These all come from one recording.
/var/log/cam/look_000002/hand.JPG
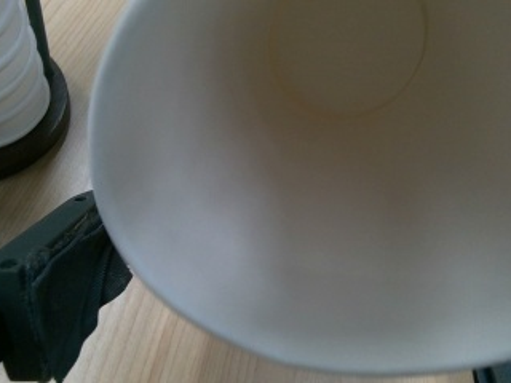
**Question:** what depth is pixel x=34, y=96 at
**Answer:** 7.0 in

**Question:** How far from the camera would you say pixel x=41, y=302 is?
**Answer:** 2.5 in

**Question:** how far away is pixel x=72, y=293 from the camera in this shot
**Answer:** 2.8 in

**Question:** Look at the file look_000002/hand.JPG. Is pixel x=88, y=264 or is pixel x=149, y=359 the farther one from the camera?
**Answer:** Pixel x=149, y=359

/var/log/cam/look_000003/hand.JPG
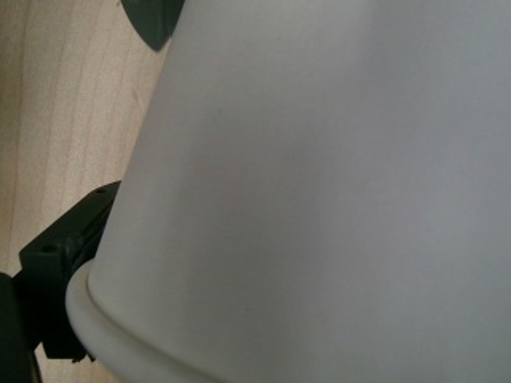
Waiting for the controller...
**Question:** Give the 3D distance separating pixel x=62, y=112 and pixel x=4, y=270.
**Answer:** 2.5 in

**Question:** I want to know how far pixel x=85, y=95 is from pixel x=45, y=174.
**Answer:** 1.4 in

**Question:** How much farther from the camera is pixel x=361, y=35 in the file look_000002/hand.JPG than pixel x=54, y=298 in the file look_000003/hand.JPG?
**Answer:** 1.4 in

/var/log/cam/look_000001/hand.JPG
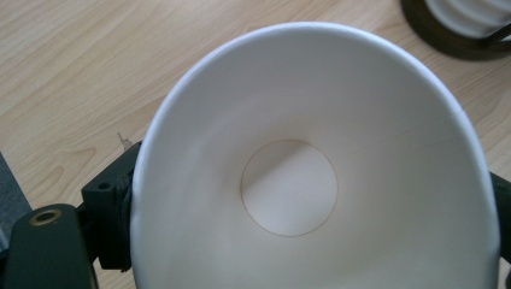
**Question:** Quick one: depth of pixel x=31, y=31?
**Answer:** 8.0 in

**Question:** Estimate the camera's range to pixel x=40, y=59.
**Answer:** 7.8 in

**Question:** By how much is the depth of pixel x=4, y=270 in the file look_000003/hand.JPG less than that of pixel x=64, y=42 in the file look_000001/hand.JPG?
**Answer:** 2.8 in

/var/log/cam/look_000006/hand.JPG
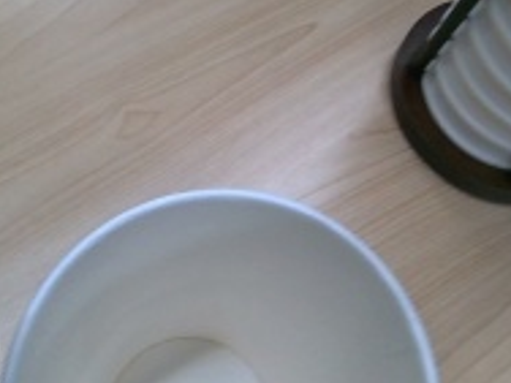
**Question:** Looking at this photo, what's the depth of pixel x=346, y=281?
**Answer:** 5.8 in

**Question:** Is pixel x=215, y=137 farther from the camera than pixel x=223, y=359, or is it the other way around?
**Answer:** Pixel x=215, y=137

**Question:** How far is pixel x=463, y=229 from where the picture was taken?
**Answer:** 10.3 in

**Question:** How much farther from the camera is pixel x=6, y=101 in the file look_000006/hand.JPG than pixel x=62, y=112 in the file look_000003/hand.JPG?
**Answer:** 4.5 in

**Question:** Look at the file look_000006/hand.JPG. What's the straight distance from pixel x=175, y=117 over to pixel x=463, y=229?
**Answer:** 5.3 in

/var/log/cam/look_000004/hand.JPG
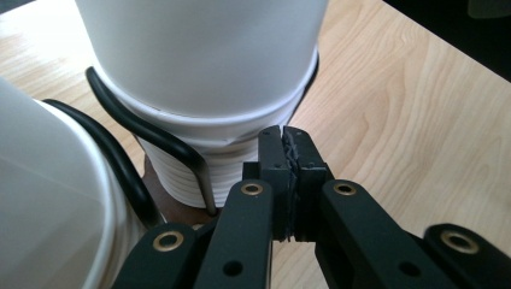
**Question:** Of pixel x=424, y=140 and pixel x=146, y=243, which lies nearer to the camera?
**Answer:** Pixel x=146, y=243

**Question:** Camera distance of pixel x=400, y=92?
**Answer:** 11.8 in

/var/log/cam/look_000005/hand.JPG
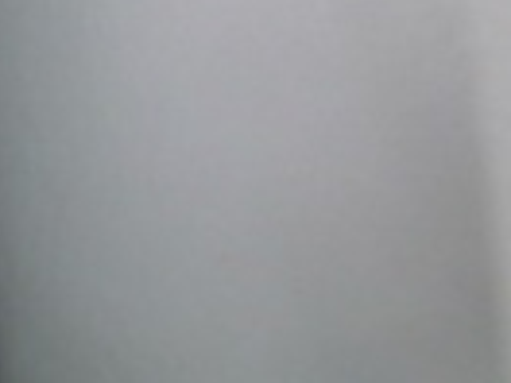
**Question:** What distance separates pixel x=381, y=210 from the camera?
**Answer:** 2.4 in

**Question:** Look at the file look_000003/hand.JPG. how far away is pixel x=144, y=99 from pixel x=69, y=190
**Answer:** 1.8 in

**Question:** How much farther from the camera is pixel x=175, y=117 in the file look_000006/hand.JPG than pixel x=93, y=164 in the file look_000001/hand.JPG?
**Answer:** 3.1 in

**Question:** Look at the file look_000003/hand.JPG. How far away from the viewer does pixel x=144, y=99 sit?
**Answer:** 5.6 in

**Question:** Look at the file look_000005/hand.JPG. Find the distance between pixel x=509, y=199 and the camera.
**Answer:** 2.5 in

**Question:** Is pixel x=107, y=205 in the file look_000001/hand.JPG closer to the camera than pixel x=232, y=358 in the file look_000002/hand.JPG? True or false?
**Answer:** True

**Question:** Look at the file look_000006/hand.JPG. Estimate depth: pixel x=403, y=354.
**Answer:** 5.5 in

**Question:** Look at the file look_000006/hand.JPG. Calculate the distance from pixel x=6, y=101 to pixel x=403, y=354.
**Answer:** 7.7 in

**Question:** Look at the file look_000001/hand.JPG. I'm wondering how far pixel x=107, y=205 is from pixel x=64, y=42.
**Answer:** 8.0 in

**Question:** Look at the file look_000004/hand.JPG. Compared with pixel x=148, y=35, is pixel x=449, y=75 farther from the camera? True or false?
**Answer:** True

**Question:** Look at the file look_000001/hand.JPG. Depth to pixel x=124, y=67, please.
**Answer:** 7.8 in

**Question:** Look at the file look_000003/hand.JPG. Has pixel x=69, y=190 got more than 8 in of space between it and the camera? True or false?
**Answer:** False

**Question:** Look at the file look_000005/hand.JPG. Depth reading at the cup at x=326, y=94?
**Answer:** 2.4 in

